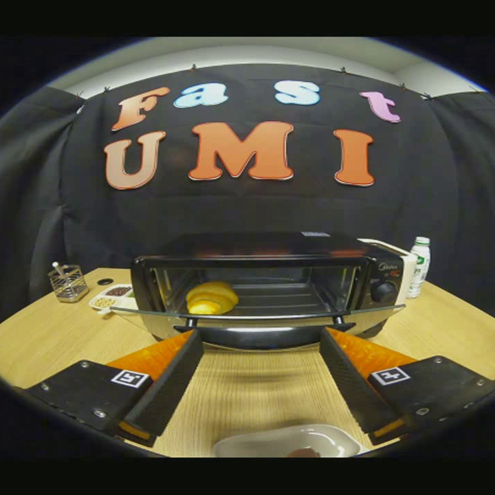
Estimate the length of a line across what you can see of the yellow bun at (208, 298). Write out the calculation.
Real span ≈ 7.8 cm
Opposite edges: (185, 298), (238, 298)
Span in the image = 238 − 185 = 53 px
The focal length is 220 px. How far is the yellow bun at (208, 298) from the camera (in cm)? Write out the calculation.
Distance from the camera = focal length × real span / span in the image = 220 × 7.8 / 53 = 32.4 cm
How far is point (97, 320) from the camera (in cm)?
37.2
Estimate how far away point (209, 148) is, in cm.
76.7
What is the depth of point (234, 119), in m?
0.723
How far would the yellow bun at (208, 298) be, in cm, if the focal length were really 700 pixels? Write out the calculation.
Distance from the camera = focal length × real span / span in the image = 700 × 7.8 / 53 = 103.0 cm
